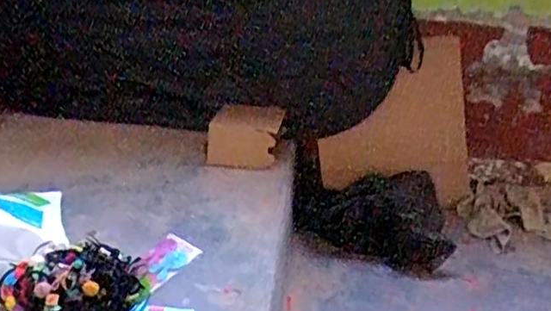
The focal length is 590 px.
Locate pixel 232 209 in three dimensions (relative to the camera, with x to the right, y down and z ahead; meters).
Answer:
(-0.100, 0.125, 1.373)

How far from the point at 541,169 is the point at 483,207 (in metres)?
0.326

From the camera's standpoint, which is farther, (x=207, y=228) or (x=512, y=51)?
(x=512, y=51)

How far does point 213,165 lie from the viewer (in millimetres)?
1703

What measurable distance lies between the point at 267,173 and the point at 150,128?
1.527ft

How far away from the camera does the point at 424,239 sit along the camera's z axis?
1571 millimetres

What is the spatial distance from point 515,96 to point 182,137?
0.991 m

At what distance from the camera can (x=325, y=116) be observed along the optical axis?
1677 mm

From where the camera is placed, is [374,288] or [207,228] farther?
[374,288]

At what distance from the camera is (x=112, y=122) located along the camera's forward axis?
1964mm

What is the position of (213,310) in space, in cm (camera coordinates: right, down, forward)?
(-10.8, 26.8, 102.7)

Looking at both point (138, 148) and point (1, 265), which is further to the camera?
point (138, 148)

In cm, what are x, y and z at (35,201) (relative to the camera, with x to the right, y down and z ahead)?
(-47.9, 9.1, 118.6)

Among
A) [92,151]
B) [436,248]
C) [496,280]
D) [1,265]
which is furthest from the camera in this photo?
[92,151]

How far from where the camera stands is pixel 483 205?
1723 mm

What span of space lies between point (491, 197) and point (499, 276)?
345mm

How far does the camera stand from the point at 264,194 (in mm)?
1542

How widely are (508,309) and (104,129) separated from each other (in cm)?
133.6

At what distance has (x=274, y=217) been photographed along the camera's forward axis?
1.437 meters

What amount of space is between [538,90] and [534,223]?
1.337 ft

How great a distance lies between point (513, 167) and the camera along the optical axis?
1.863 m

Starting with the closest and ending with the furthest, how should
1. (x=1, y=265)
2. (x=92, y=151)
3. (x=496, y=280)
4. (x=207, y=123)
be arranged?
(x=1, y=265) → (x=496, y=280) → (x=207, y=123) → (x=92, y=151)

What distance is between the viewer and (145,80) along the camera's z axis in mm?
1782
